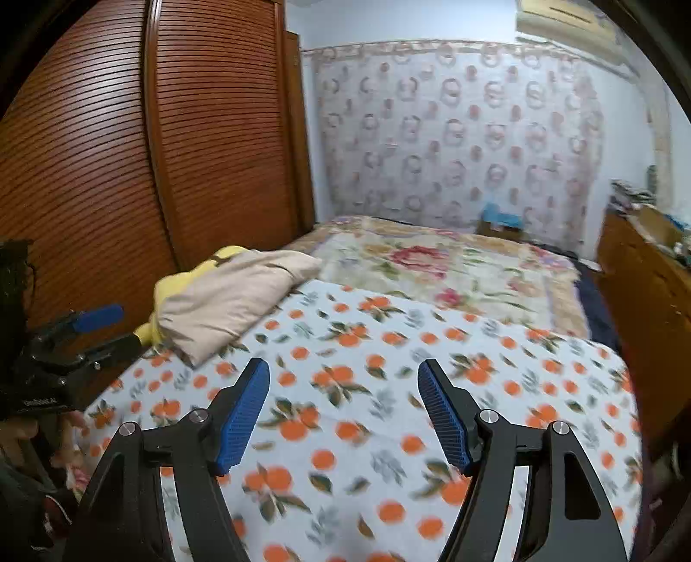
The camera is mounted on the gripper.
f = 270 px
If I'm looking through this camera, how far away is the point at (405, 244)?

Estimated at 1.221 m.

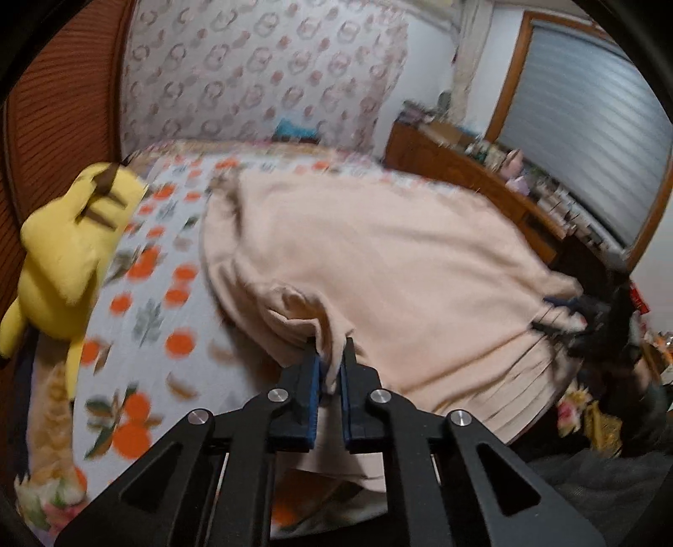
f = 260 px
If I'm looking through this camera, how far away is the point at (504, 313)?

Estimated at 0.241 m.

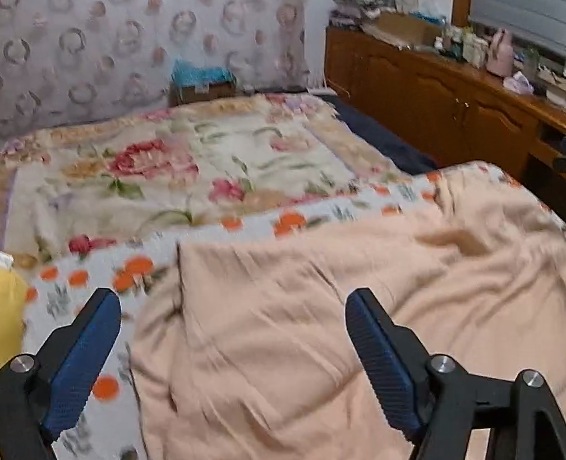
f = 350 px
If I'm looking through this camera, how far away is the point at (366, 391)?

Estimated at 0.221 m.

